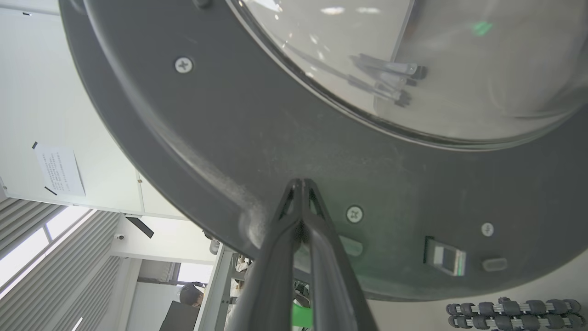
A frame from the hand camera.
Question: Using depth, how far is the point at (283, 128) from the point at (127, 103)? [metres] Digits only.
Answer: 0.076

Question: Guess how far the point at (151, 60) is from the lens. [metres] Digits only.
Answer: 0.109

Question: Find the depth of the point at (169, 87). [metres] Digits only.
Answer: 0.108

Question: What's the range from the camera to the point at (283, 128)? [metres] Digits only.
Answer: 0.115

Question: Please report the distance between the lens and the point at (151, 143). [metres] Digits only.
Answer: 0.108

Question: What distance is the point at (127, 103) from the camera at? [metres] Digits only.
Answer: 0.108

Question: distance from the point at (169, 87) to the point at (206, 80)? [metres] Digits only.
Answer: 0.018

